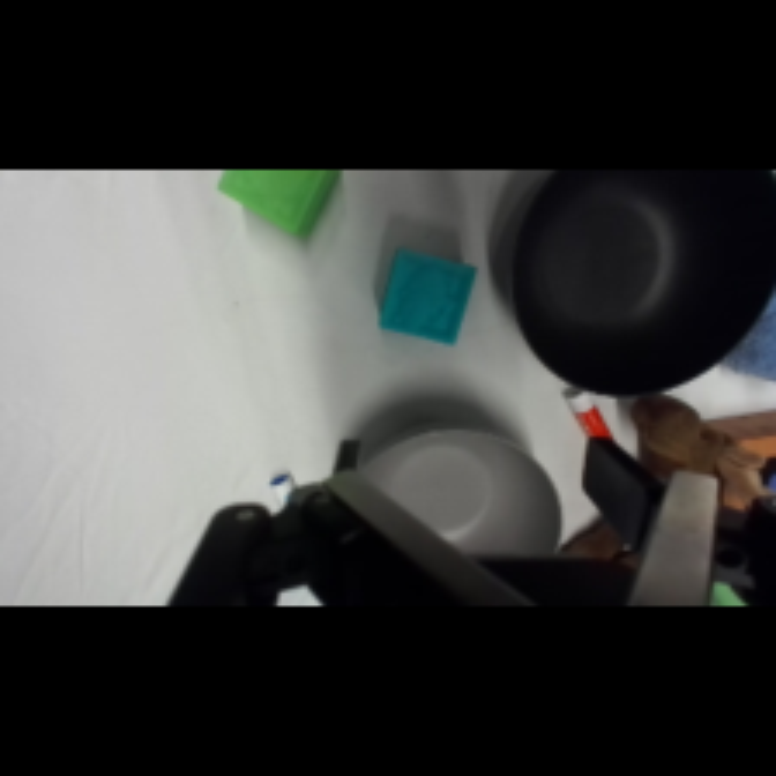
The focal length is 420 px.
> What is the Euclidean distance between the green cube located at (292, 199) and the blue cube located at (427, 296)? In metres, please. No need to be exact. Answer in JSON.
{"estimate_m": 0.11}
